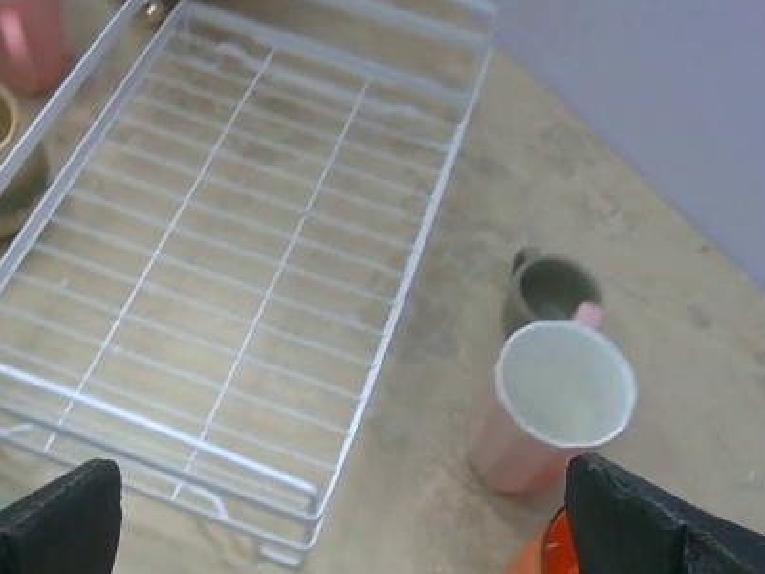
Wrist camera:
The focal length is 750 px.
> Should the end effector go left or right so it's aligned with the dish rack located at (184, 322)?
Left.
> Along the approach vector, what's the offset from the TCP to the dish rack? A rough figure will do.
0.30 metres.
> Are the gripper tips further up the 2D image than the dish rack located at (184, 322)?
No.
